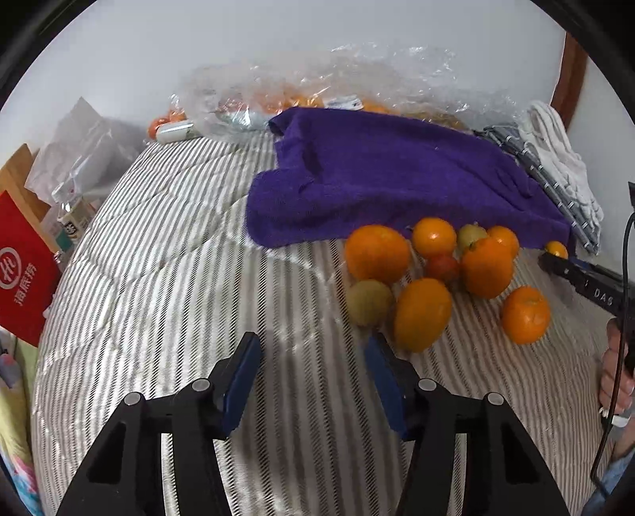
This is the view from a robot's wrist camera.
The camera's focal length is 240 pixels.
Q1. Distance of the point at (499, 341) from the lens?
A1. Roughly 12.8 centimeters.

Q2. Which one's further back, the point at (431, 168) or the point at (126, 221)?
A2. The point at (431, 168) is further away.

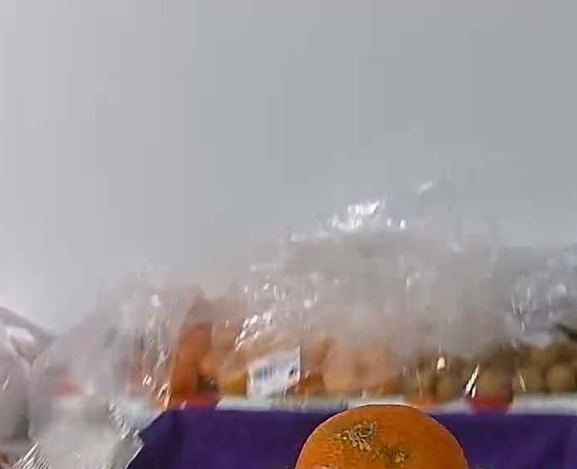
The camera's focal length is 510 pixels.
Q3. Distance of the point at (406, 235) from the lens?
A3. Roughly 39.9 centimeters.

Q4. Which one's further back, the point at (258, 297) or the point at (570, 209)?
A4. The point at (258, 297) is further away.

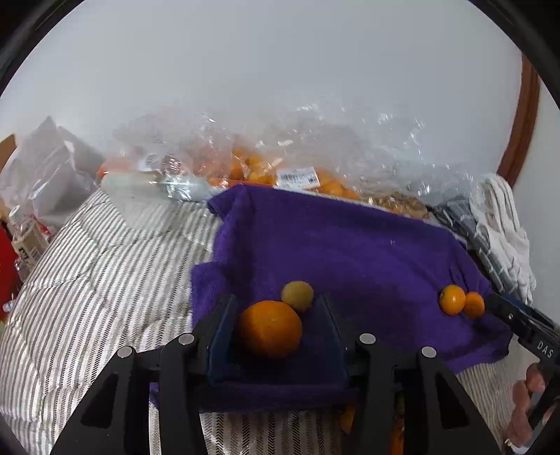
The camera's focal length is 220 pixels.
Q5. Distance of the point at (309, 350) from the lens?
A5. Roughly 13.9 centimeters.

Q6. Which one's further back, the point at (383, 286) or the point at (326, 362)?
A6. The point at (383, 286) is further away.

